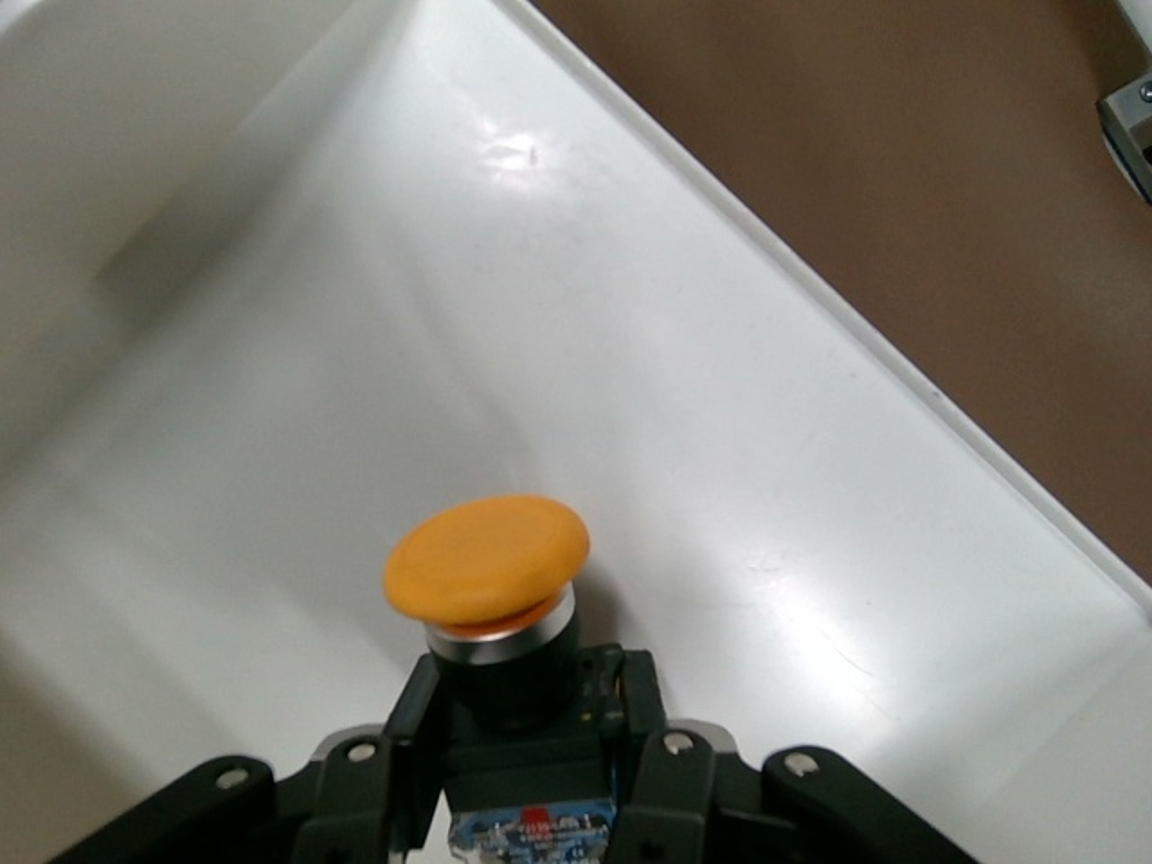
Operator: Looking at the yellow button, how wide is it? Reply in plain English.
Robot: 0.040 m
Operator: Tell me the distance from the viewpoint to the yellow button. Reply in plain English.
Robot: It's about 0.131 m away.
